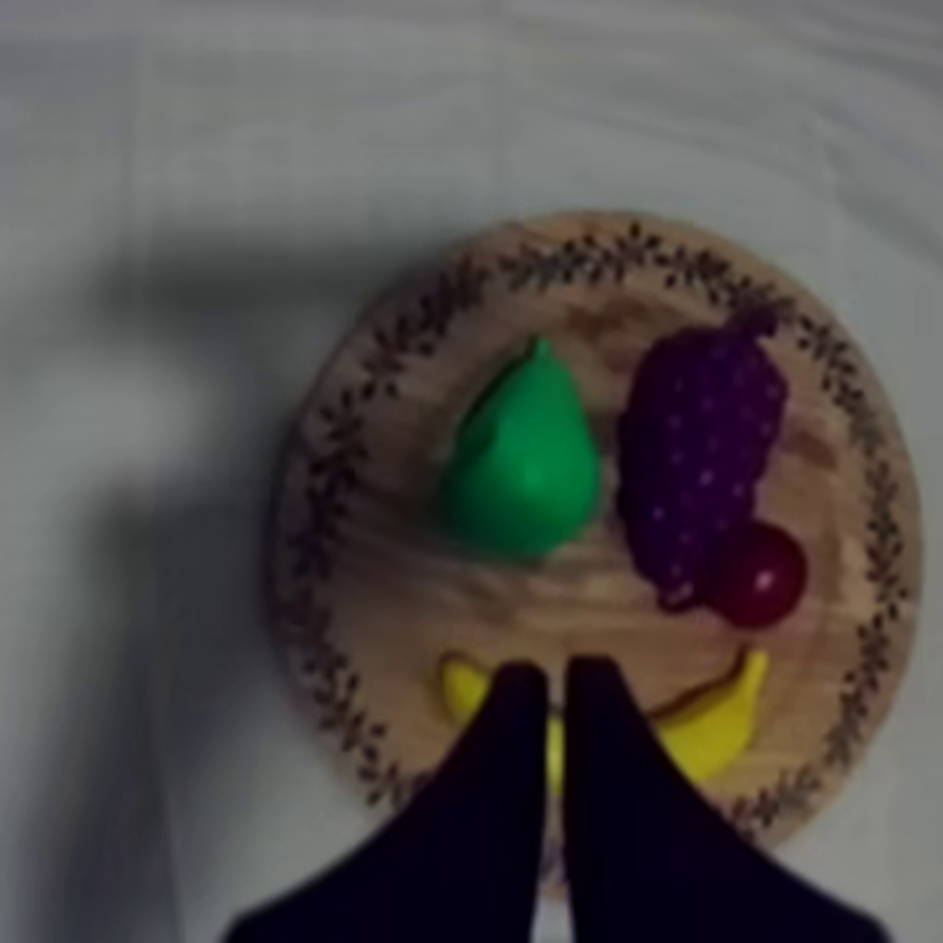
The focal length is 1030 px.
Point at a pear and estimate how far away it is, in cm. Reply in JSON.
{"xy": [520, 470], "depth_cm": 38.6}
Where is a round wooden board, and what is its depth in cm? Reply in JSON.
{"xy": [599, 279], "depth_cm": 45.4}
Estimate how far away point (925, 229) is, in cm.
52.2
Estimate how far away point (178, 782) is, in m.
0.382
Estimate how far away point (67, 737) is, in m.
0.368
